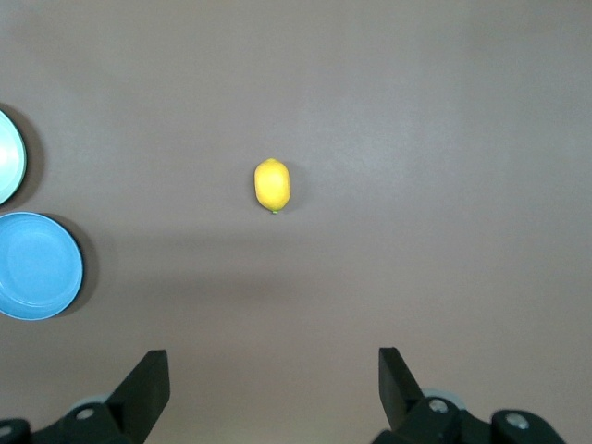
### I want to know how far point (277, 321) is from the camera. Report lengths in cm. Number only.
67.0

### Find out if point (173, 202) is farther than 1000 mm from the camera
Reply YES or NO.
NO.

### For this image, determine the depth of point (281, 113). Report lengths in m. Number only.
0.630

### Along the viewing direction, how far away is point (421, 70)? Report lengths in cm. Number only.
61.6

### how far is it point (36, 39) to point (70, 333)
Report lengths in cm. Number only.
54.1

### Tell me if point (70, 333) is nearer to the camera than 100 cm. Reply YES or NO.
YES.

